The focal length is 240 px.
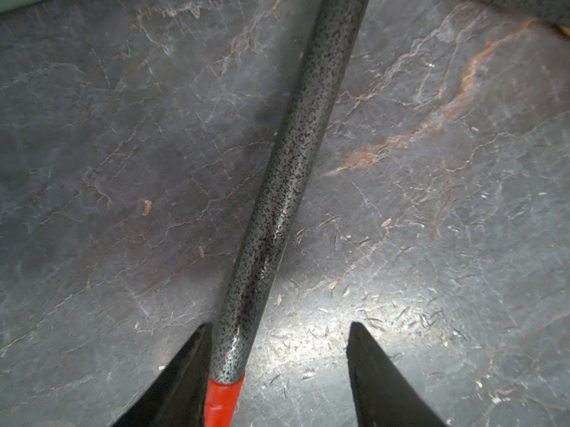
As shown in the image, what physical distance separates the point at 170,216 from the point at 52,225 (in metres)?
0.068

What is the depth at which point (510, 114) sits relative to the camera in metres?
0.145

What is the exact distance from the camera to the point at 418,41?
0.139 meters

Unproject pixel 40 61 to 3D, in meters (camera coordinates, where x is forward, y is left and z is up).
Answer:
(0.128, 0.137, 0.080)

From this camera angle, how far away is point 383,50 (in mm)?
138

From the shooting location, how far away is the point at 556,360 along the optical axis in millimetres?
158

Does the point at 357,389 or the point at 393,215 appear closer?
the point at 357,389

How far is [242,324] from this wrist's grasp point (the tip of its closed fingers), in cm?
3.3

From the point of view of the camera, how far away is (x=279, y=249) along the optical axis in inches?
4.90

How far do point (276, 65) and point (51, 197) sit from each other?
14.8cm

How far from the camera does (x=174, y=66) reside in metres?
0.132

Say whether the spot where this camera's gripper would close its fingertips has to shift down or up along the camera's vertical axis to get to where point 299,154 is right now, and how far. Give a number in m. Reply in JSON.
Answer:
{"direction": "up", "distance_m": 0.076}

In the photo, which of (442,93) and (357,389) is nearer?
(357,389)

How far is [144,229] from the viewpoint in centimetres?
13.8

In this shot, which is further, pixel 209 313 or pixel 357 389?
pixel 209 313

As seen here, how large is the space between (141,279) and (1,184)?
0.093 m

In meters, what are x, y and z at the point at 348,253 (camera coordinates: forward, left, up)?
(0.145, -0.038, -0.022)

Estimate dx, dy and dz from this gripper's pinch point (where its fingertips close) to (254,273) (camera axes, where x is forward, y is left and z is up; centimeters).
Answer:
(2.4, 1.3, 2.0)

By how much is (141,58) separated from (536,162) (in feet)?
0.787

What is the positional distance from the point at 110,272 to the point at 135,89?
3.96 inches

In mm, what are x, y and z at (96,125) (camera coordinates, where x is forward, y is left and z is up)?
(132, 108, 47)

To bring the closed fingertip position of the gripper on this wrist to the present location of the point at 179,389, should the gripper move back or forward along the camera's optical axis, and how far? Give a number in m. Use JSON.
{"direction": "back", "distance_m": 0.028}

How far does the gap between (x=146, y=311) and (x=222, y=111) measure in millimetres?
119

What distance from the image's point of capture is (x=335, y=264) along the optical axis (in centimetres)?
14.5

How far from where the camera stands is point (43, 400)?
0.463 ft
